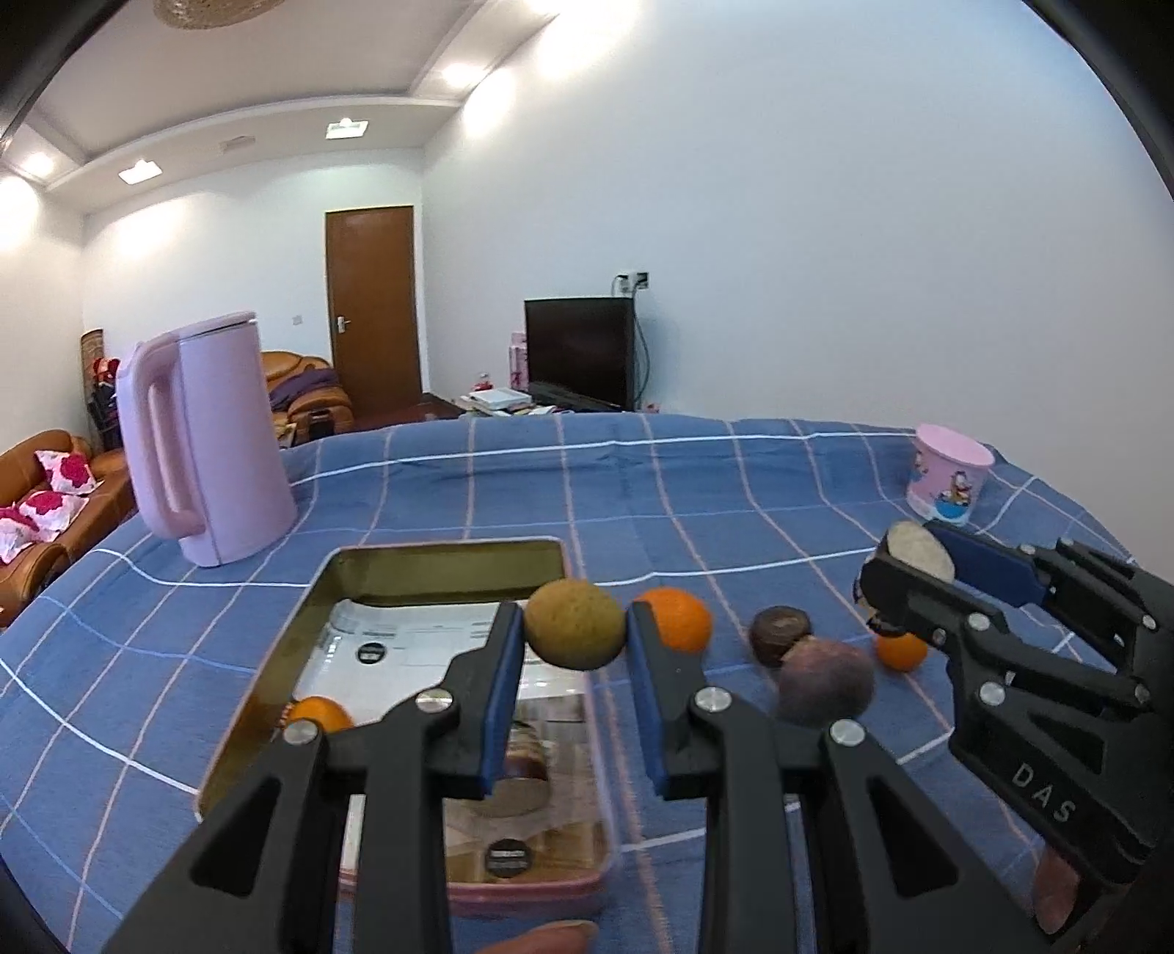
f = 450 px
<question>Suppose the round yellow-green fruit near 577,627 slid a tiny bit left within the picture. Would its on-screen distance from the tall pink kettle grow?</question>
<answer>No</answer>
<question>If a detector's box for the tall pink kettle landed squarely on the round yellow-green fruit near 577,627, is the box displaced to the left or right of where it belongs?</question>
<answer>Right</answer>
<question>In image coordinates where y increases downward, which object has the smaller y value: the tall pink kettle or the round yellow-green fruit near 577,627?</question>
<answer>The tall pink kettle</answer>
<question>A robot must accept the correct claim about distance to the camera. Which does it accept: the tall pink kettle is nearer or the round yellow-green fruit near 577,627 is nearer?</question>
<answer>The round yellow-green fruit is nearer</answer>
